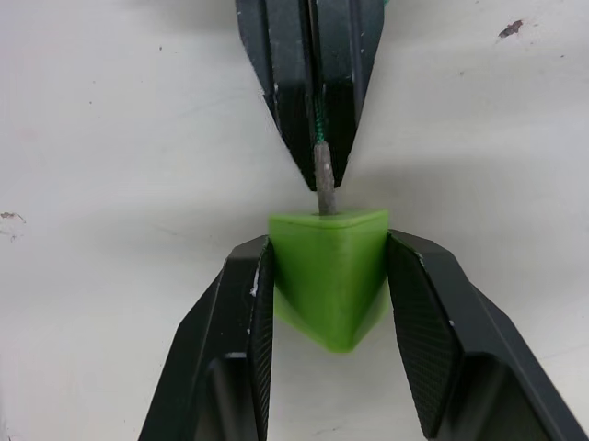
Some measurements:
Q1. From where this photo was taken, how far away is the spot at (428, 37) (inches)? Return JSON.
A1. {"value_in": 4}

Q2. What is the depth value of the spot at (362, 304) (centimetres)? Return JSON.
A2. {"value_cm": 9}

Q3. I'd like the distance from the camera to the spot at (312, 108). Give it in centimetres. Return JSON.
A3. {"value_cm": 8}

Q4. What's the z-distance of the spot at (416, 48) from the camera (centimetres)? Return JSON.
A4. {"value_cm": 10}

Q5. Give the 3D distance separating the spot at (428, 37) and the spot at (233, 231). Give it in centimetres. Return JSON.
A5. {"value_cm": 8}

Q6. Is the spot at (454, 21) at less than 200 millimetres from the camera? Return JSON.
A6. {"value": true}

